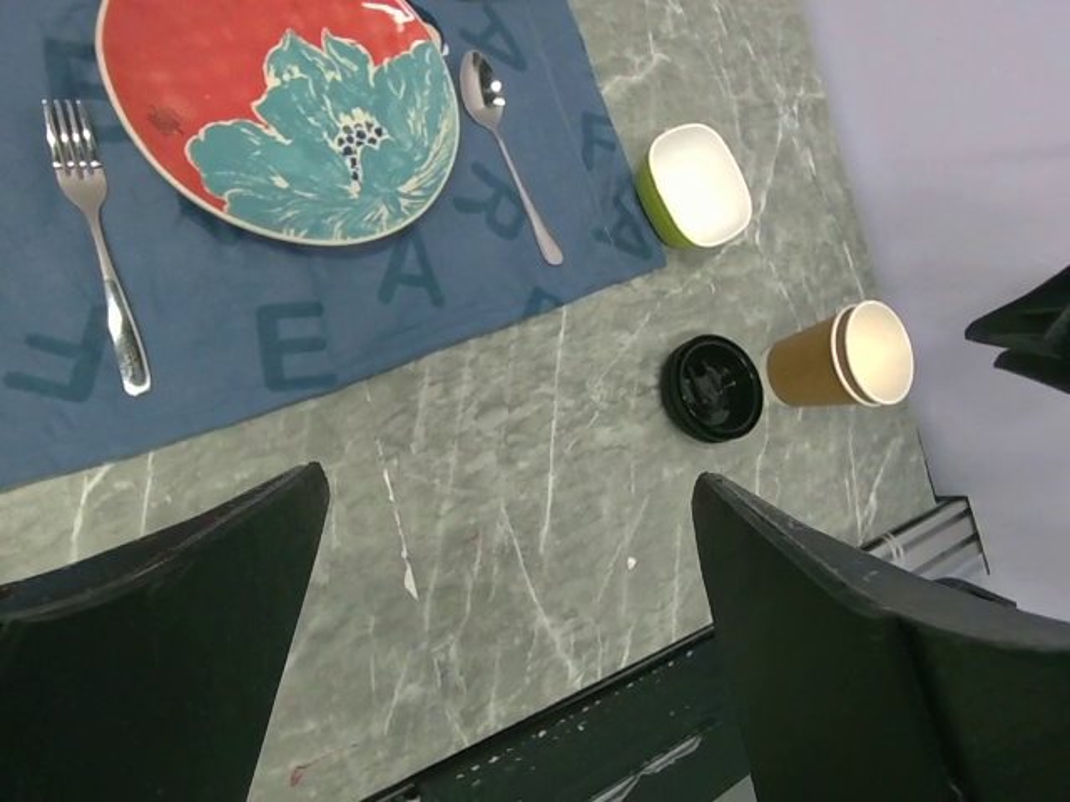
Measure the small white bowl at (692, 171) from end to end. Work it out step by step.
Real size ≈ 10.2 cm
Edge pixels: (664, 132), (719, 243)
Apparent size = √((719 - 664)² + (243 - 132)²) = 124 px
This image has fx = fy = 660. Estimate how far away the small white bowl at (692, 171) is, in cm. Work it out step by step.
Distance from the camera = focal length · real size / apparent size = 660 · 10.2 / 124 = 54.3 cm
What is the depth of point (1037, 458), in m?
0.681
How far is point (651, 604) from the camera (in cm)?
51.7
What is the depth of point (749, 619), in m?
0.111
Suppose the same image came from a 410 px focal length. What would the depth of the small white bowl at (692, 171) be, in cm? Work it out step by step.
Distance from the camera = focal length · real size / apparent size = 410 · 10.2 / 124 = 33.7 cm
